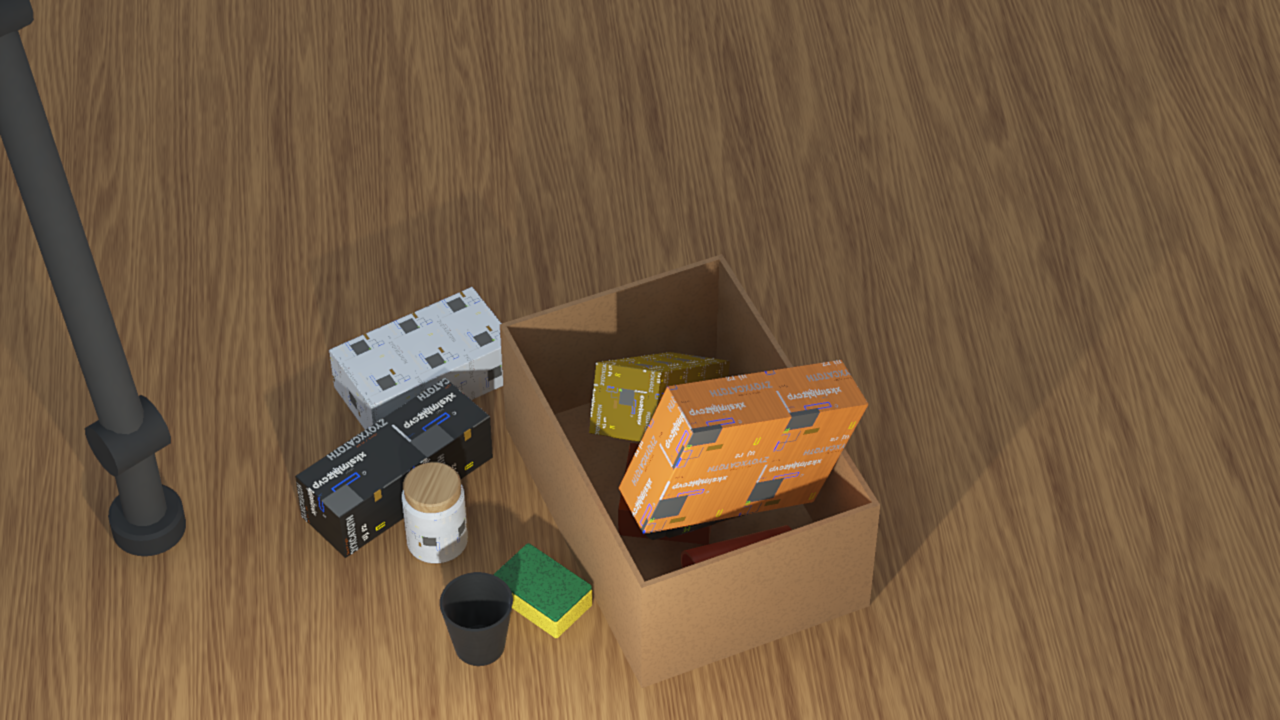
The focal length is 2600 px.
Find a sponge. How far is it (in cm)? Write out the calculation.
Location: (545, 590)
Endpoints: (505, 564), (579, 615)
Span in pixels = sqrt((579 - 505)^2 + (615 - 564)^2) = 90 px
Real span: about 9.6 cm
Distance from the camera = focal length * real span / span in pixels = 2600 * 9.6 / 90 = 277.3 cm
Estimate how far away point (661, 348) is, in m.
2.894
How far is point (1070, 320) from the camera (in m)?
2.995
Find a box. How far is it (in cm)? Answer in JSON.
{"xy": [643, 389], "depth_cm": 267.6}
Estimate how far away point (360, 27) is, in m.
3.339
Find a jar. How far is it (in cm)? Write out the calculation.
Location: (434, 513)
Endpoints: (429, 463), (440, 562)
Span in pixels = sqrt((440 - 429)^2 + (562 - 463)^2) = 100 px
Real span: about 10.9 cm
Distance from the camera = focal length * real span / span in pixels = 2600 * 10.9 / 100 = 283.4 cm
